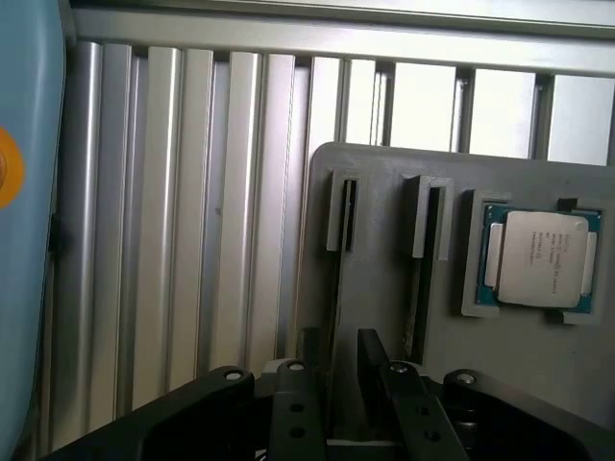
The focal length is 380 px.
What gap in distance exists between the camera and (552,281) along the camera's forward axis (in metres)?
0.168

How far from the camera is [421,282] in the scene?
0.167m

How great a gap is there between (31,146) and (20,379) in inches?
3.74

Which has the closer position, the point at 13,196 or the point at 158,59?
the point at 13,196

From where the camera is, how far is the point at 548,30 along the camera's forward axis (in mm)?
186

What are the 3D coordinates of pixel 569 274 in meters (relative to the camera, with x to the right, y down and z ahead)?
(0.118, 0.018, 0.168)

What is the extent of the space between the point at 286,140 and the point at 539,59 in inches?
5.19

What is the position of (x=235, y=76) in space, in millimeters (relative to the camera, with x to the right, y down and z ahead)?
(-35, -79, 186)

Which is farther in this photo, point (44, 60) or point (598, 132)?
point (598, 132)

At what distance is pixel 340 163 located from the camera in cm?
18.4

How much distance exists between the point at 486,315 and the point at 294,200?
0.106 m

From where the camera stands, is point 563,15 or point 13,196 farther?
point 563,15

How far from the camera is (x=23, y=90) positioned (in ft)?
0.475

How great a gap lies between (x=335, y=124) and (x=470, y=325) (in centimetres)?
11.9

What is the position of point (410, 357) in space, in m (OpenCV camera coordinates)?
(0.049, 0.057, 0.176)

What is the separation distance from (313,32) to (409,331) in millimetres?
153

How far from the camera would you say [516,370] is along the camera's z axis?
0.184 m

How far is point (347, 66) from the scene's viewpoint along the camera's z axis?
188mm

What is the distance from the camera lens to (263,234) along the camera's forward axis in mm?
190

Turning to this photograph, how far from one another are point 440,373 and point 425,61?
154 millimetres

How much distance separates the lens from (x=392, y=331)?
7.27 inches
